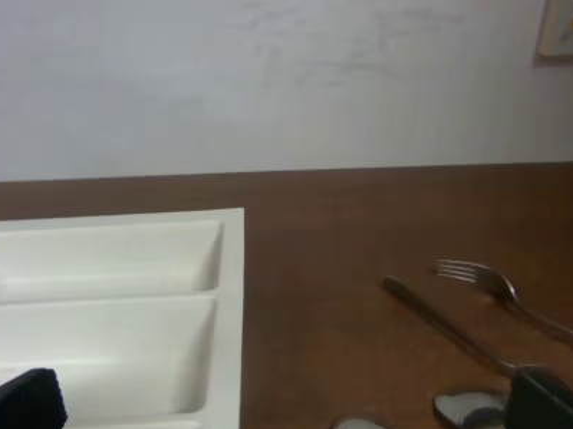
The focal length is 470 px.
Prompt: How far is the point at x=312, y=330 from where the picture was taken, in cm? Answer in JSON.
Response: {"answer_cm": 35.4}

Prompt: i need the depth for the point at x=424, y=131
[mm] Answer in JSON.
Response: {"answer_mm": 601}

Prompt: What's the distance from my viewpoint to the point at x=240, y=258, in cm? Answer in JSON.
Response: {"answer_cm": 34.5}

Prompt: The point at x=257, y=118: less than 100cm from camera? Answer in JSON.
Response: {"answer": true}

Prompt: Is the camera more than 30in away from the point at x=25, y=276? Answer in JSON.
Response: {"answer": false}

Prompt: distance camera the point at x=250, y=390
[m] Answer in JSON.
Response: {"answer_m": 0.305}

